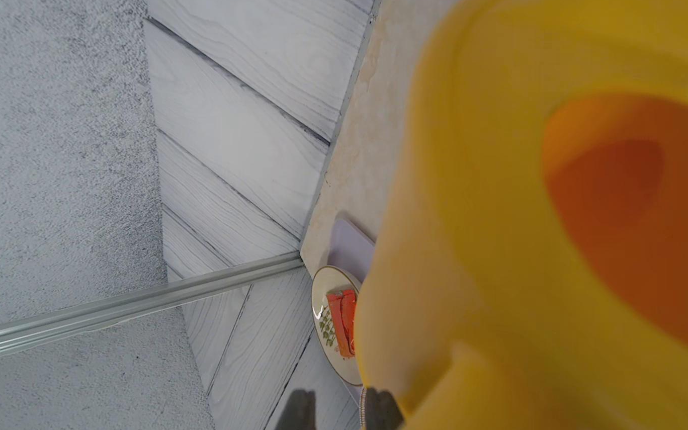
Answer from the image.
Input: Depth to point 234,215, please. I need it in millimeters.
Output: ~572 mm
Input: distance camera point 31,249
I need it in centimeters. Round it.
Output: ~43 cm
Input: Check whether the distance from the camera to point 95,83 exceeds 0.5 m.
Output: no
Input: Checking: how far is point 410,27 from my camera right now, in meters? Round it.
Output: ~0.35 m
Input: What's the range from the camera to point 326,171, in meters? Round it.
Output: ~0.52 m
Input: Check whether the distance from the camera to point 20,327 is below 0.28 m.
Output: no
